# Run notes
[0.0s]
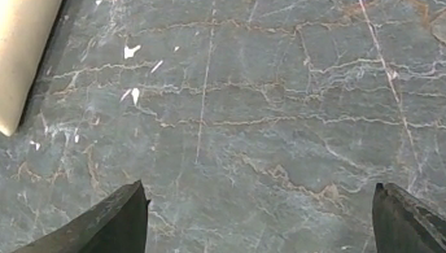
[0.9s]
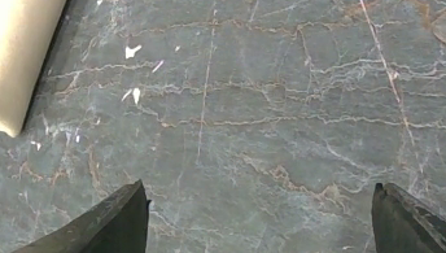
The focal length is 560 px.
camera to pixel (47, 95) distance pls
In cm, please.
31.5 cm
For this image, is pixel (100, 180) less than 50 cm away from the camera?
yep
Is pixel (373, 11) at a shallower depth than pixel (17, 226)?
yep
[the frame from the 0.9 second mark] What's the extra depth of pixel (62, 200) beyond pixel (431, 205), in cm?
10.9 cm
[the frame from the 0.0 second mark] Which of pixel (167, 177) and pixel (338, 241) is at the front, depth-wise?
pixel (338, 241)
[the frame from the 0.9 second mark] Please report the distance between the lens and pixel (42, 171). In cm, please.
30.0 cm
